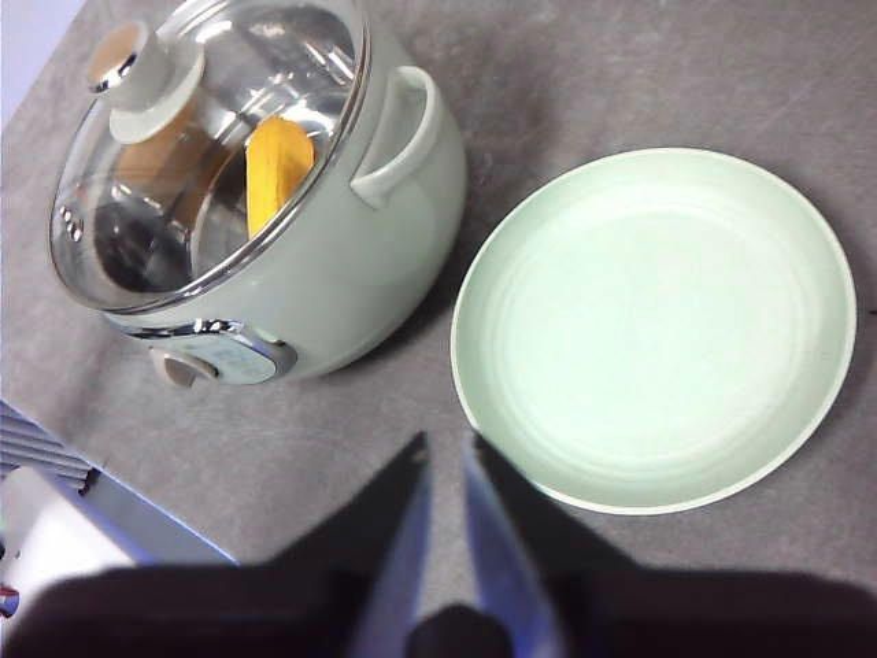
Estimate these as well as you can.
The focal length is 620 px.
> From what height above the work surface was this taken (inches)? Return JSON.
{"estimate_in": 12.8}
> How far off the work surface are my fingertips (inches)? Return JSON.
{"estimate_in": 8.2}
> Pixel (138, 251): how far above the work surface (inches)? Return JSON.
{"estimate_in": 4.2}
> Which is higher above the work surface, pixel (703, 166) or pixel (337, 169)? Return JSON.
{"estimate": "pixel (337, 169)"}
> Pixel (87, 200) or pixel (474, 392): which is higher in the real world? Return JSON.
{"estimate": "pixel (87, 200)"}
